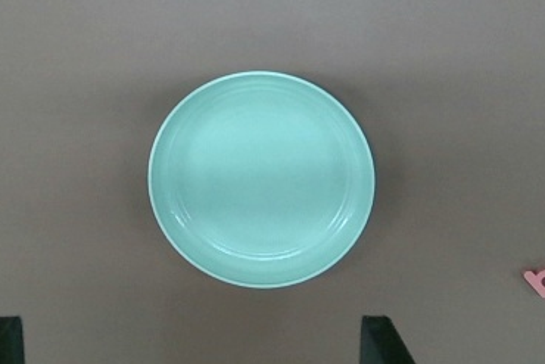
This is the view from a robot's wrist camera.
The empty green plate at column 261, row 180 is located 36 centimetres from the end effector's fingertips.
